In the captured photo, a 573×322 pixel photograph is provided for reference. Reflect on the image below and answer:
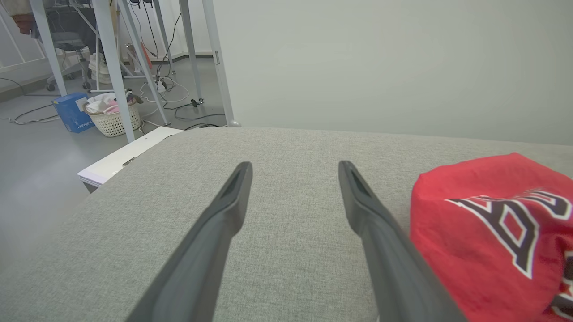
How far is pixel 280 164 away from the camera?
306 millimetres

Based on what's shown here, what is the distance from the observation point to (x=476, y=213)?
122 millimetres

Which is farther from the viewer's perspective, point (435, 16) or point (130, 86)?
point (130, 86)

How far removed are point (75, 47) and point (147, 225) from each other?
252.0 cm

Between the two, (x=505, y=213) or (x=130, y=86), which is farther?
(x=130, y=86)

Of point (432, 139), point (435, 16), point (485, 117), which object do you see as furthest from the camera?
point (485, 117)

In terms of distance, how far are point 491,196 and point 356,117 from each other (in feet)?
1.54

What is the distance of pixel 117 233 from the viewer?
0.23 m

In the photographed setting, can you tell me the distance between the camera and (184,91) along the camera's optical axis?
6.059 feet

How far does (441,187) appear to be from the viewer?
154mm

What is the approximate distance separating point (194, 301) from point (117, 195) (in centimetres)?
30.9

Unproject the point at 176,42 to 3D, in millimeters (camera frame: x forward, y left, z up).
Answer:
(2728, 1393, 1411)

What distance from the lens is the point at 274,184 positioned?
0.27m

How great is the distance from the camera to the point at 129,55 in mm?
2356

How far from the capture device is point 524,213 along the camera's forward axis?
4.62 inches

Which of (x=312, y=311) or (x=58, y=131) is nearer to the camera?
(x=312, y=311)

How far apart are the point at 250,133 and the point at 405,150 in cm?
26.3

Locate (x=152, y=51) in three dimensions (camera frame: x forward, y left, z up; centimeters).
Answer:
(254.5, 158.6, 121.5)

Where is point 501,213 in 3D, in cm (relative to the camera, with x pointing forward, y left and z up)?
(12.0, -12.3, -3.5)

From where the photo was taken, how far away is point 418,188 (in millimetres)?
154

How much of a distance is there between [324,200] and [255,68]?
0.48 metres

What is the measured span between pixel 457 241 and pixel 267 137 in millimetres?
303

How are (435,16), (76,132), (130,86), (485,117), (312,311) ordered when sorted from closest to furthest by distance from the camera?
(312,311)
(435,16)
(485,117)
(76,132)
(130,86)
